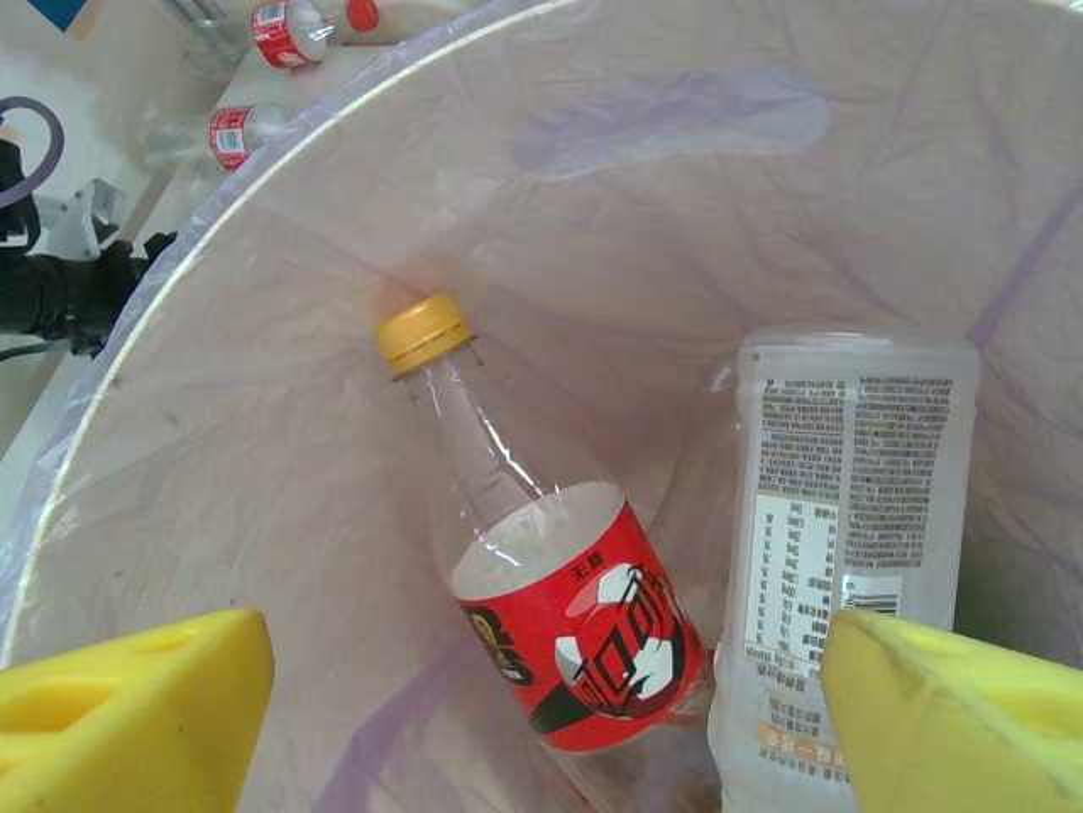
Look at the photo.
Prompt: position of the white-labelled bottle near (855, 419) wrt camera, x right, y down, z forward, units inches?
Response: (3.4, 0.1, 7.2)

